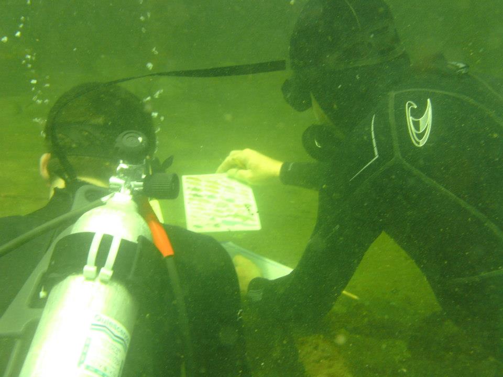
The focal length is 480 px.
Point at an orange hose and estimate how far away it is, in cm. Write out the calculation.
Pixel: (156, 229)
Edges: (141, 199), (170, 256)
Size in the image = sqrt((170 - 141)^2 + (256 - 199)^2) = 64 px
True size: about 9.8 cm
Depth = focal length * true size / size in the image = 480 * 9.8 / 64 = 73.5 cm
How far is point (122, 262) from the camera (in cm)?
65.9
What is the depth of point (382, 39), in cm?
98.7
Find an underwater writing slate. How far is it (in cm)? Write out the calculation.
Pixel: (218, 204)
Edges: (184, 192), (259, 219)
Size in the image = sqrt((259 - 184)^2 + (219 - 192)^2) = 80 px
True size: about 23.6 cm
Depth = focal length * true size / size in the image = 480 * 23.6 / 80 = 141.6 cm
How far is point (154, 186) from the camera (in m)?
0.762
